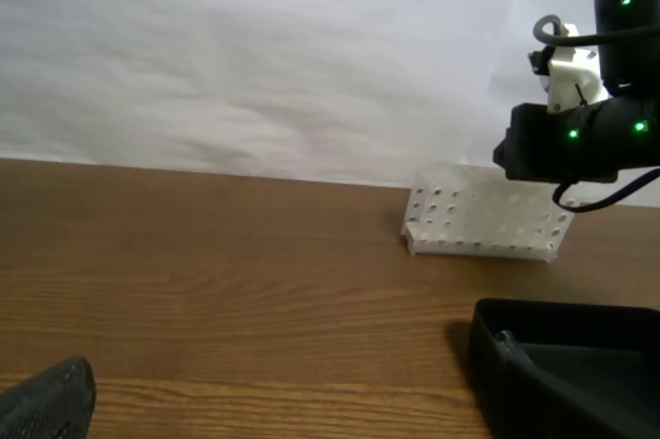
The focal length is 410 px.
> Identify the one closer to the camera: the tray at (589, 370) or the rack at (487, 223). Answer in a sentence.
Measured from the camera, the closer of the tray at (589, 370) and the rack at (487, 223) is the tray.
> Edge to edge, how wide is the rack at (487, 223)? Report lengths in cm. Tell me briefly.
The width of the rack at (487, 223) is 10.3 centimetres.
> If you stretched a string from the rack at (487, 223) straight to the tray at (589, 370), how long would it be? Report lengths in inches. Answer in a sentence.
As the crow flies, the rack at (487, 223) to the tray at (589, 370) is 7.1 inches.
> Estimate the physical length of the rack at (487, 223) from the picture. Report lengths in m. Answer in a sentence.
The longest visible dimension of the rack at (487, 223) is 0.187 metres.
